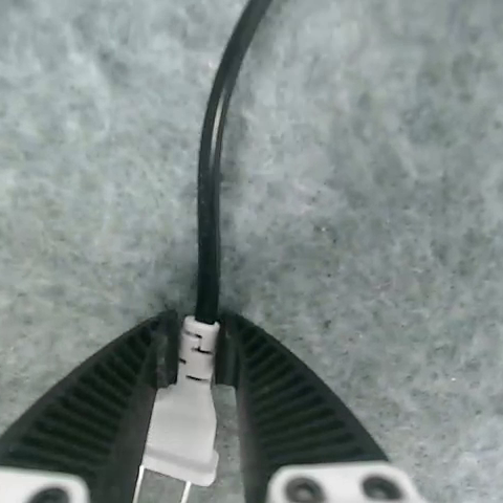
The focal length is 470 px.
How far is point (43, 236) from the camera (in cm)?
10.8
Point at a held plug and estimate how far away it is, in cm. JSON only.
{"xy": [183, 419], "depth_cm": 12.1}
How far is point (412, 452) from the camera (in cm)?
14.4
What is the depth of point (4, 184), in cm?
10.4
